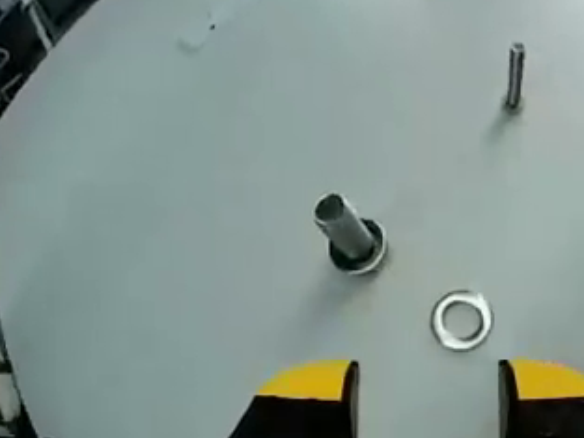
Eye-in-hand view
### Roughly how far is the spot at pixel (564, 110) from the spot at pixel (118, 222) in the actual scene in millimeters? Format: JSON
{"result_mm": 388}

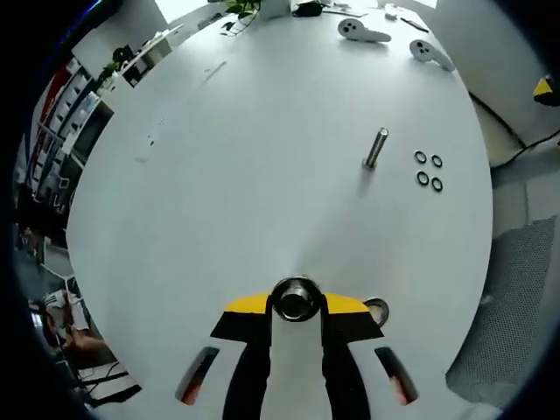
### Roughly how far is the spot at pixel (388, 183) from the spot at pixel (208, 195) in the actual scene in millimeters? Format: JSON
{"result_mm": 203}

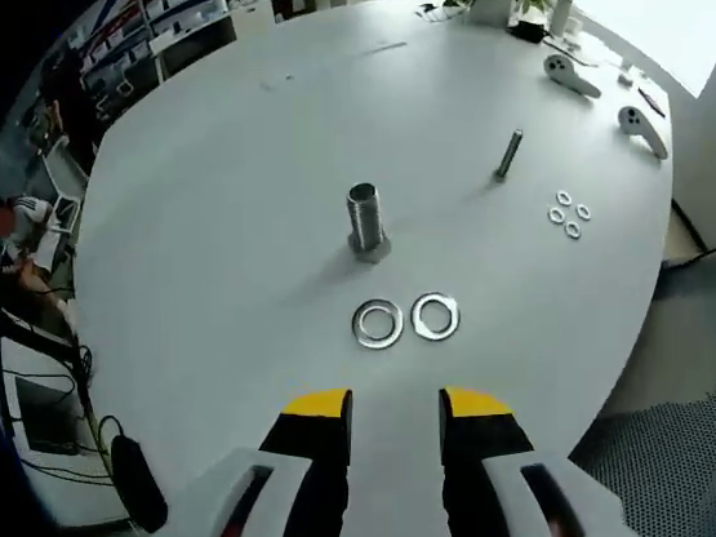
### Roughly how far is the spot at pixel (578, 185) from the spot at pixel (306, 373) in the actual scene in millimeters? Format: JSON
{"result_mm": 325}

